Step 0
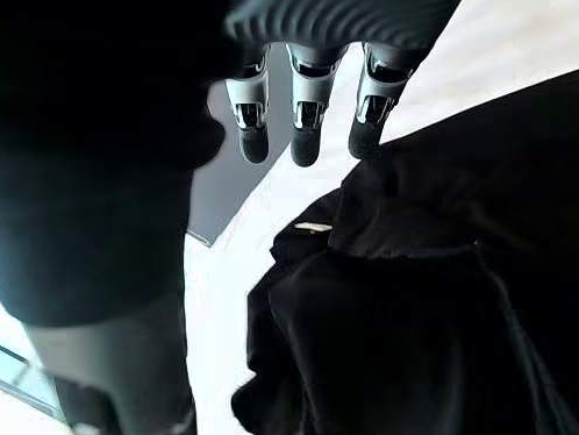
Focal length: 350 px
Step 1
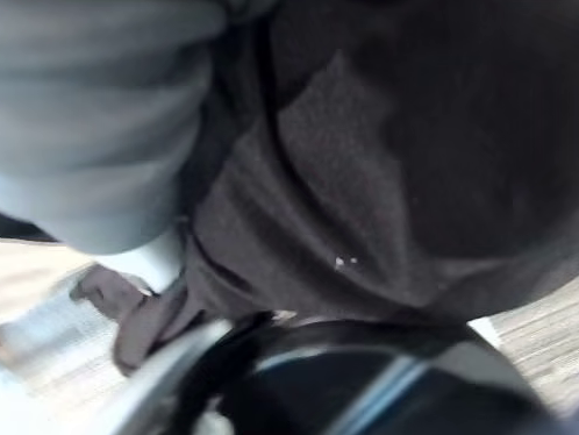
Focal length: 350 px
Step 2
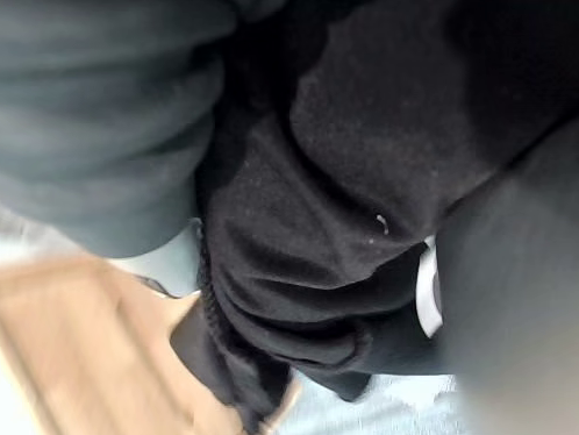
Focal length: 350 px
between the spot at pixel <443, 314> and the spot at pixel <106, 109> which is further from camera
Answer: The spot at pixel <443, 314>
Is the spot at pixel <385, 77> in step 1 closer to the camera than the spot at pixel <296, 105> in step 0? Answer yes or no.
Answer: Yes
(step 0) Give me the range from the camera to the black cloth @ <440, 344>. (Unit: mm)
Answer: 140 mm
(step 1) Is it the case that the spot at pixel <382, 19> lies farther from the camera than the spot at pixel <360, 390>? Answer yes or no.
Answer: No
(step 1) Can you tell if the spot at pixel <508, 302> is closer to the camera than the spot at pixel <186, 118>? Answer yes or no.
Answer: No
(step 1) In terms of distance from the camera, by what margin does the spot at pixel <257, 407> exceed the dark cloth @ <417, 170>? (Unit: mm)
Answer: 33 mm
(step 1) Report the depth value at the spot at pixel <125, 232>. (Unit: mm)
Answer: 85 mm
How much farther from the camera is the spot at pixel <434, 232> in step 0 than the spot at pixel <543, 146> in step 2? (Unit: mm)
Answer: 85 mm
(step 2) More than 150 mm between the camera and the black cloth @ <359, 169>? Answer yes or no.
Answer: No
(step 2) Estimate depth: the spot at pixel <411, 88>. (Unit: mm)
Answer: 72 mm
